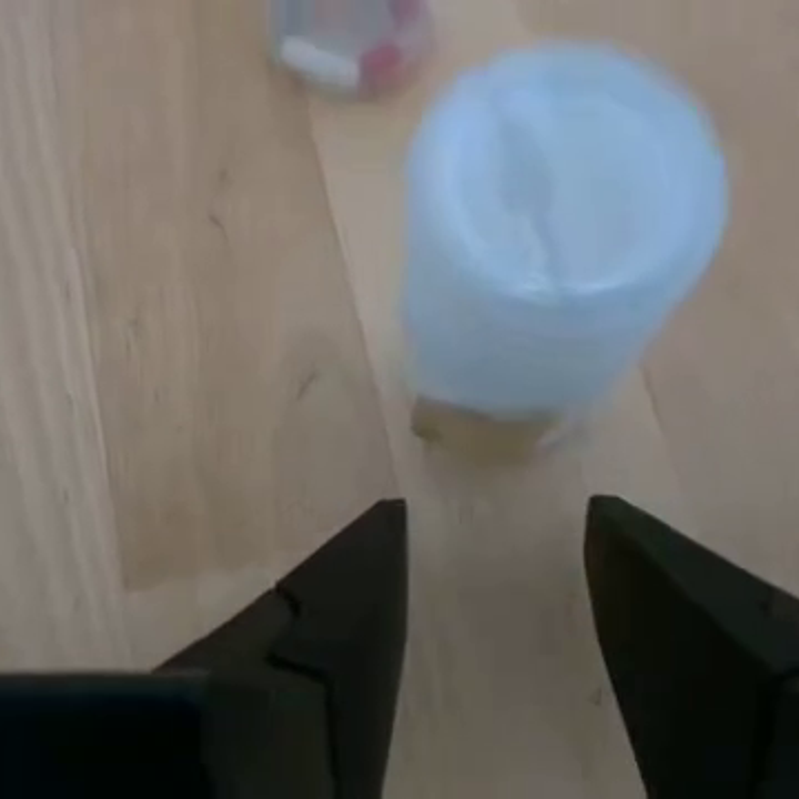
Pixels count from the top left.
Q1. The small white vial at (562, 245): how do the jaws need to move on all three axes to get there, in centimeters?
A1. right by 0, up by 5, back by 2

